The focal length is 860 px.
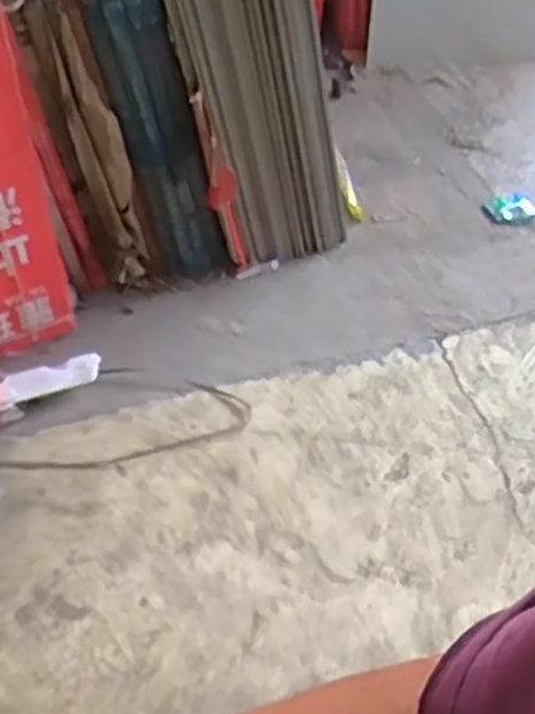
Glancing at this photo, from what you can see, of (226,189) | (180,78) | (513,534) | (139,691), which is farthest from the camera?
(226,189)

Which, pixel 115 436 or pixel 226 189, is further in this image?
pixel 226 189

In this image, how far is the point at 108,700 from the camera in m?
1.32

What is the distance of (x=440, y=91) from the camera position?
2591mm

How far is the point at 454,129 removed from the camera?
2.50 meters

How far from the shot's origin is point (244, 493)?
151.6 cm

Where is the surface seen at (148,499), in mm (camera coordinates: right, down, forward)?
(-202, 241, 1512)

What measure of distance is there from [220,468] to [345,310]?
47.2cm

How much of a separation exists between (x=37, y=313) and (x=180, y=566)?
0.64 meters

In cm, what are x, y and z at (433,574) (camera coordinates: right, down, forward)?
(27.3, 35.3, 143.8)

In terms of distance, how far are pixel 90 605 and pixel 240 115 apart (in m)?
0.97

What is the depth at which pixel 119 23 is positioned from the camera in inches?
60.91

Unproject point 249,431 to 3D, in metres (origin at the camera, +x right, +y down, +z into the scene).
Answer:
(-0.032, 0.135, 1.600)

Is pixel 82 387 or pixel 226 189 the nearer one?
pixel 82 387

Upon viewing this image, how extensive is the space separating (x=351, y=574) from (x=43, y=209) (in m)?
0.89

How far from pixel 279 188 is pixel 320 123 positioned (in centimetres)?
19.9

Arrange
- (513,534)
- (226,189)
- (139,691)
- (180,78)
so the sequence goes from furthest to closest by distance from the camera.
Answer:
(226,189)
(180,78)
(513,534)
(139,691)

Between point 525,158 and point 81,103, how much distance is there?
129.1 cm

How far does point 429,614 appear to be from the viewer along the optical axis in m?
1.40

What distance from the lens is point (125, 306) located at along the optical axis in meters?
1.96

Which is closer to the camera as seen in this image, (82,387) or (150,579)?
(150,579)

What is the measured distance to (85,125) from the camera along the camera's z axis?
1.67 m

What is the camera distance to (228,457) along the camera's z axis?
1.57m
